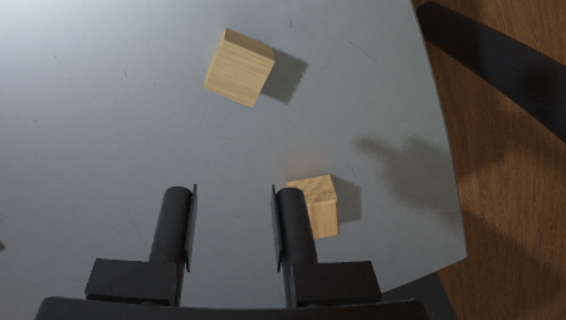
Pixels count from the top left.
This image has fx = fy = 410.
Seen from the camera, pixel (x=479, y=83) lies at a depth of 97.2 centimetres.
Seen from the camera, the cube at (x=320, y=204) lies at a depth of 25.5 centimetres.
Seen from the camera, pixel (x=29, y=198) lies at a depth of 27.1 centimetres.
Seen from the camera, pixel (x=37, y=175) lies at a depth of 26.1 centimetres.
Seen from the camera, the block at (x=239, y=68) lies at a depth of 20.7 centimetres.
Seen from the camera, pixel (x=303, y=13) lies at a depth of 22.3 centimetres.
